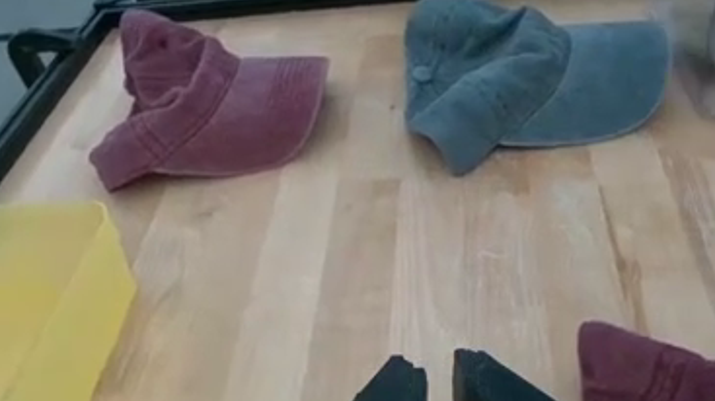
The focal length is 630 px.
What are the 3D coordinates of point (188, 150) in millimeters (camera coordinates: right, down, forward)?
(-131, -38, 498)

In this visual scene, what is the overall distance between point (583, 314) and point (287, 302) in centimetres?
18.2

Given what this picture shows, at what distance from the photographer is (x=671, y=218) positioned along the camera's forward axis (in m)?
0.41

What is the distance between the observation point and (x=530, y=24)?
0.49 metres

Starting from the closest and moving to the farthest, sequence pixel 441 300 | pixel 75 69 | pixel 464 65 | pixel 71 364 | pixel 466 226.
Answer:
pixel 71 364 < pixel 441 300 < pixel 466 226 < pixel 464 65 < pixel 75 69

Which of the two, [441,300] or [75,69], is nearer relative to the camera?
[441,300]

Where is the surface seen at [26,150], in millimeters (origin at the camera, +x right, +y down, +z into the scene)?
(-298, -44, 578)

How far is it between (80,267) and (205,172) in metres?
0.17

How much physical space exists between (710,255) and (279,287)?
272mm

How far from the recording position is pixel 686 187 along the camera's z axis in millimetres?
427

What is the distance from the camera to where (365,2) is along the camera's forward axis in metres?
0.69

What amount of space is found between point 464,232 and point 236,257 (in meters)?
0.16

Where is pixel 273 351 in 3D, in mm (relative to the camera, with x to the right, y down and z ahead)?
(-50, 91, 374)

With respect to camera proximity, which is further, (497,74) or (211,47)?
(211,47)

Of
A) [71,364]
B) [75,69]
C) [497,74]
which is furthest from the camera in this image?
[75,69]

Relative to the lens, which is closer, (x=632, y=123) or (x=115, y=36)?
(x=632, y=123)

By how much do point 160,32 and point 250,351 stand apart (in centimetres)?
31.0

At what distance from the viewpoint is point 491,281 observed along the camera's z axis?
1.281 ft

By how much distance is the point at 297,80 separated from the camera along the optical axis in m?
0.52

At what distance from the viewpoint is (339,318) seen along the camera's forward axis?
386 millimetres

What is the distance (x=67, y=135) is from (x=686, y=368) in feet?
1.76

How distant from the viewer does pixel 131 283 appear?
0.41 meters

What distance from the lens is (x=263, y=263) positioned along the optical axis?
431 millimetres
